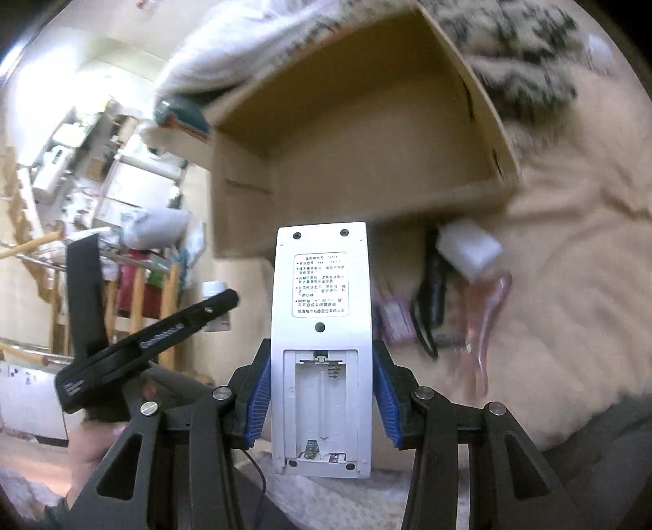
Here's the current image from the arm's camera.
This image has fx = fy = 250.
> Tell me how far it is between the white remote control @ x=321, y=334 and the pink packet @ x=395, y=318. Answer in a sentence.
A string stretched from the white remote control @ x=321, y=334 to the pink packet @ x=395, y=318 would measure 5.0 inches.
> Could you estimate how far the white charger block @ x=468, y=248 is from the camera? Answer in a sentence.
The camera is separated from the white charger block @ x=468, y=248 by 6.6 inches.
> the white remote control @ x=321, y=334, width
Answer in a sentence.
To grasp the white remote control @ x=321, y=334, the gripper must open about 1.7 inches.
